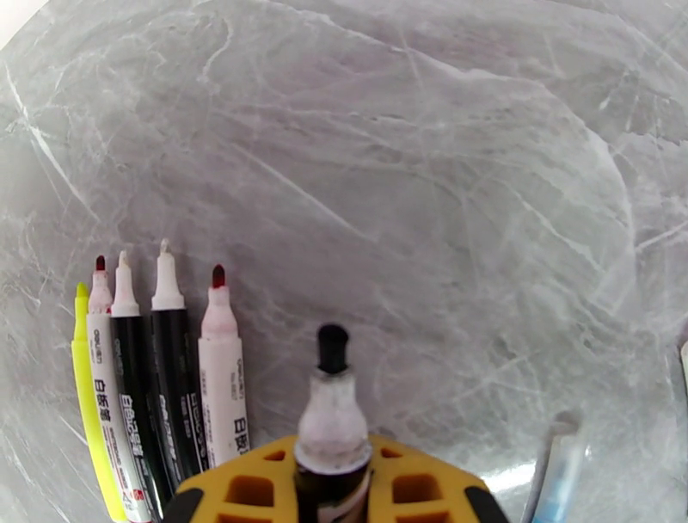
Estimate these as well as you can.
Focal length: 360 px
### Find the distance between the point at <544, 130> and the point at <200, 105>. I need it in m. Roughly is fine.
0.14

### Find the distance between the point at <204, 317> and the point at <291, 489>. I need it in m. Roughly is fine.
0.07

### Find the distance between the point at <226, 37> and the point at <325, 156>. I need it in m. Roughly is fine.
0.09

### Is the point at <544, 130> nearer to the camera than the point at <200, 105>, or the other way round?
point at <544, 130>

